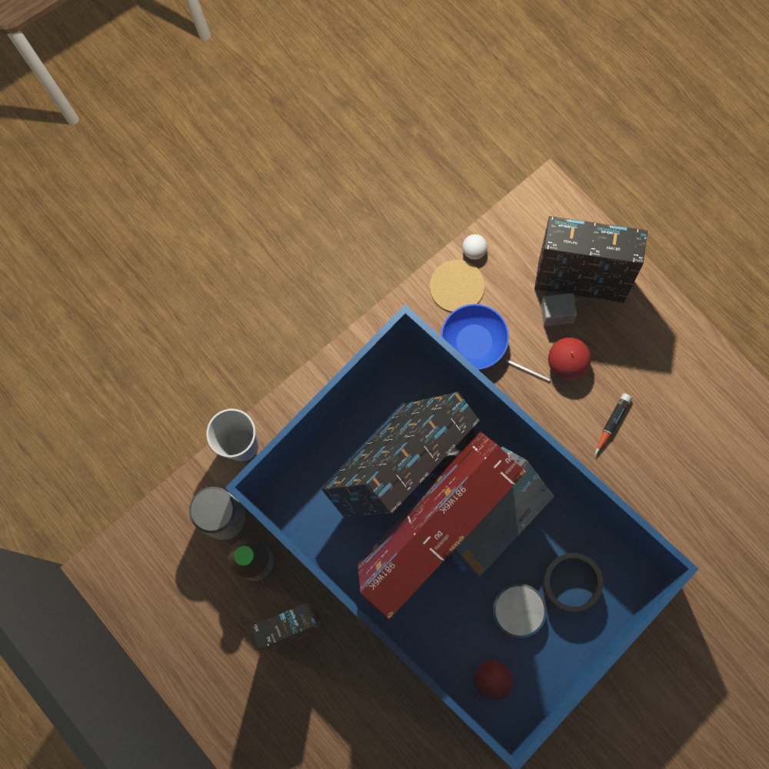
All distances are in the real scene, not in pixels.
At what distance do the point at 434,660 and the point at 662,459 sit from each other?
498 millimetres

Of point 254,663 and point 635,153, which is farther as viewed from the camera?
point 635,153

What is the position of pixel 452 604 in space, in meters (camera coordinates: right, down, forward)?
(0.110, 0.356, 1.955)

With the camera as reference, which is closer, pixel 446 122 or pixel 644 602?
pixel 644 602

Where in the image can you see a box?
(436, 524)

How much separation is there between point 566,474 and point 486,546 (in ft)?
0.628

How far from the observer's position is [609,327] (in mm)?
2050

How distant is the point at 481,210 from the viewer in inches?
110.60

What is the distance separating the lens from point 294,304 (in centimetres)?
277.9

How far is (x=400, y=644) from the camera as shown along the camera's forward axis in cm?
194.5

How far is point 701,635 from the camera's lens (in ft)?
6.327

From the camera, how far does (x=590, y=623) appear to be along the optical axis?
76.30 inches

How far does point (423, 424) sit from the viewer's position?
72.14 inches

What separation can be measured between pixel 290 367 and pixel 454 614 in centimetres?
95.1

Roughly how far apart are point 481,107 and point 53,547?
1.416m

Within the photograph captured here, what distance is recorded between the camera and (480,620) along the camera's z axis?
76.66 inches

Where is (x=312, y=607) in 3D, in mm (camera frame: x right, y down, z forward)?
(-113, 350, 1898)

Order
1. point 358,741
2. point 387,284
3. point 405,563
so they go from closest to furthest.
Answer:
1. point 405,563
2. point 358,741
3. point 387,284
